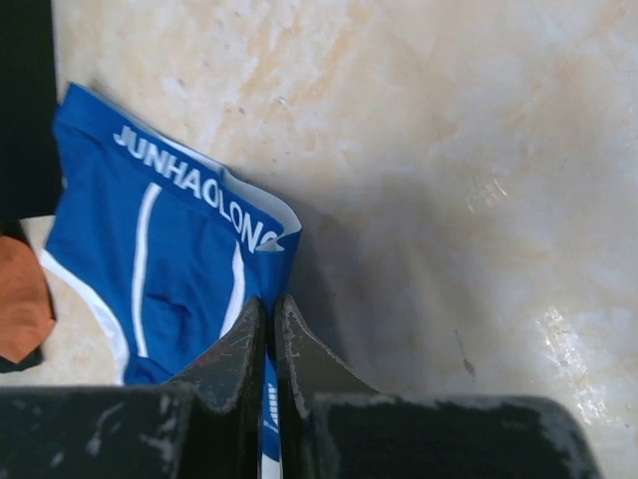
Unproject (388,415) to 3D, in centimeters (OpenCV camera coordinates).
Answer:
(0.5, 1.3, 3.3)

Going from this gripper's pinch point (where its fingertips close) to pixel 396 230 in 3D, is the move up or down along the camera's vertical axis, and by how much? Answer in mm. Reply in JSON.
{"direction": "up", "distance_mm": 26}

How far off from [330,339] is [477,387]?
0.260ft

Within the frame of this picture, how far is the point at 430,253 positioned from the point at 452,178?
3.6cm

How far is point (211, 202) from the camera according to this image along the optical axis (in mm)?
255

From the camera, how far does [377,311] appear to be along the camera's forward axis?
22.6cm

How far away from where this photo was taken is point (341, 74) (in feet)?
0.700

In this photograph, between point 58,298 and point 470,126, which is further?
point 58,298

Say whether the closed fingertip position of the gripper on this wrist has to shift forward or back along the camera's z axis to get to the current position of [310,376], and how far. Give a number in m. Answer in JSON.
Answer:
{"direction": "back", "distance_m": 0.069}

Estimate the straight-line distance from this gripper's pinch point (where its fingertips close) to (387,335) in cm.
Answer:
9.7

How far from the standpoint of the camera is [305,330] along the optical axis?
0.350 ft

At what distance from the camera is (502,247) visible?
188 millimetres

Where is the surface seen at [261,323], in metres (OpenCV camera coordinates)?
(-0.015, 0.022, 0.113)

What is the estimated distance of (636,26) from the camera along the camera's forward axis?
15.4cm

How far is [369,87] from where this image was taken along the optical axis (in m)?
0.207

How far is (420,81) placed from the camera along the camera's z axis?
0.637ft

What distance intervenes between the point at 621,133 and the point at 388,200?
0.092m

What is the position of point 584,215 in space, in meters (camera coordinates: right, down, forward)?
(0.100, -0.009, 0.171)

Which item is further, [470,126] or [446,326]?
[446,326]

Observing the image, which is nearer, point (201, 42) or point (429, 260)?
point (429, 260)

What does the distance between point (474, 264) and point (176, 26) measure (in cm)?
22.8

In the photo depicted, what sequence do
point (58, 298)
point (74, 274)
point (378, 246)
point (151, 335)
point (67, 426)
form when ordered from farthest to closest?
1. point (58, 298)
2. point (74, 274)
3. point (151, 335)
4. point (378, 246)
5. point (67, 426)

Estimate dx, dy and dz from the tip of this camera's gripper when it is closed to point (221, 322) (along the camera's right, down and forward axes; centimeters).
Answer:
(-4.4, 3.0, 11.3)

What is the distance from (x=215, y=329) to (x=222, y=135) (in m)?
0.121

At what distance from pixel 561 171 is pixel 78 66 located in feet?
1.146

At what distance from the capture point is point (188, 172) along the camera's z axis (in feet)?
0.874

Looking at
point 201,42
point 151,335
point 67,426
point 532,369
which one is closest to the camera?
point 67,426
